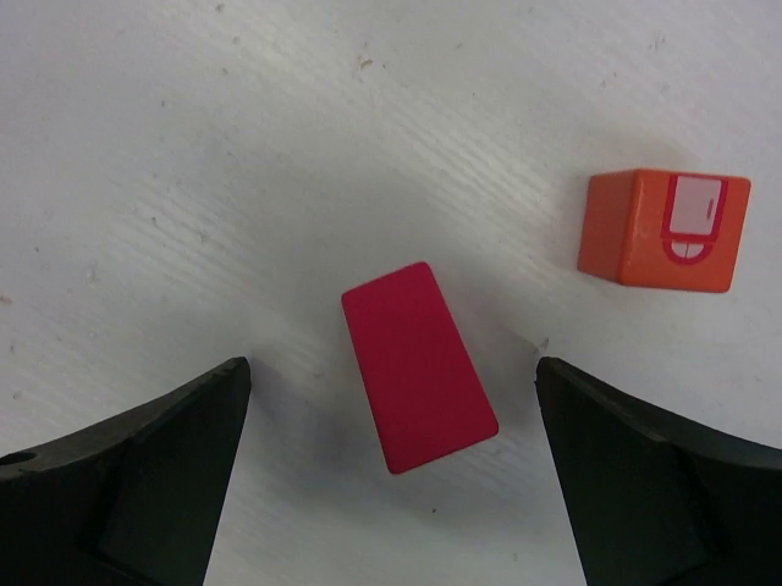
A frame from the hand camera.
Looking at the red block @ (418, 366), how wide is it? Roughly 28 millimetres.
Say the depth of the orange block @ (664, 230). Roughly 117 millimetres.
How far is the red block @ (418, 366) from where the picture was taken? Roughly 128 millimetres.
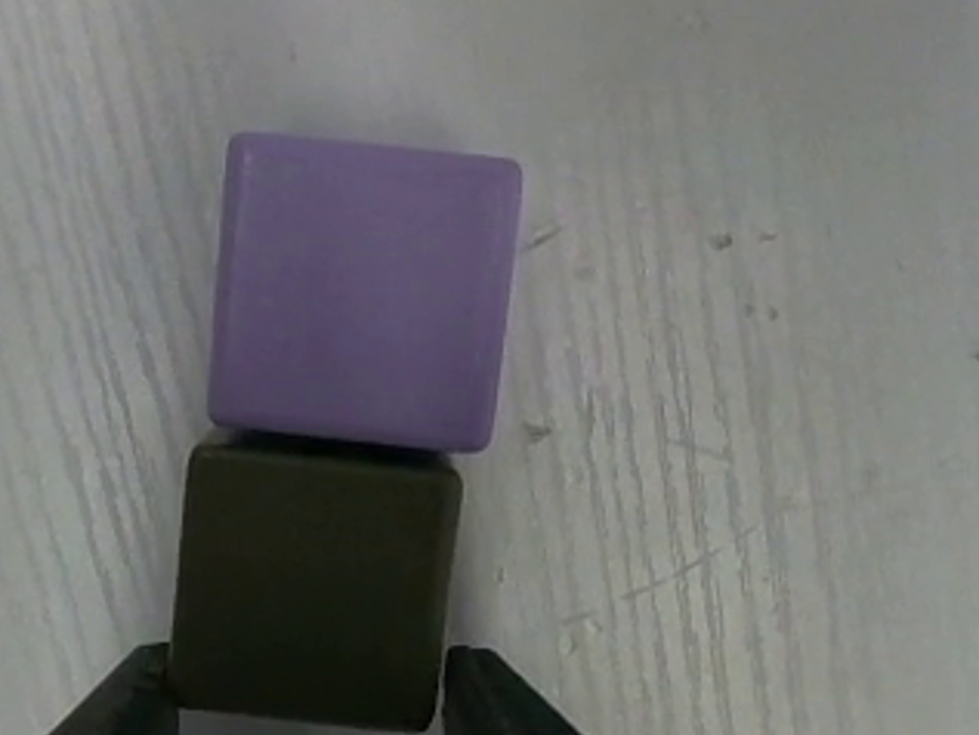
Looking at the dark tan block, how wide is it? Roughly 28 millimetres.
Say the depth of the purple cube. Roughly 121 millimetres.
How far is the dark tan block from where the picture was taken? Roughly 129 millimetres.
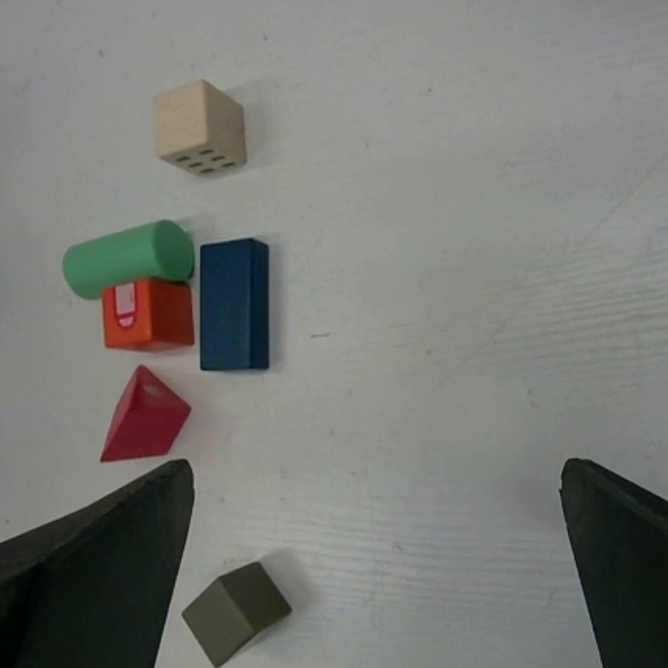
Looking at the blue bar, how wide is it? Roughly 32 millimetres.
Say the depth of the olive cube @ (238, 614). Roughly 254 millimetres.
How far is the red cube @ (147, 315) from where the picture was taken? Roughly 275 millimetres.
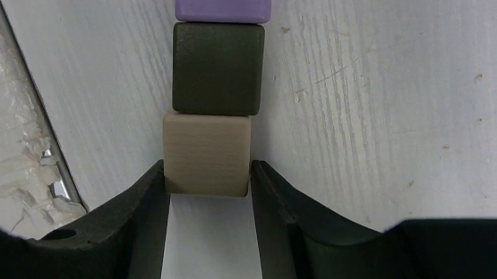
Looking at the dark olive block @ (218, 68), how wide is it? Roughly 28 millimetres.
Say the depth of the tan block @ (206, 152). Roughly 121 millimetres.
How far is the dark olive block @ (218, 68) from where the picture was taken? Roughly 112 millimetres.
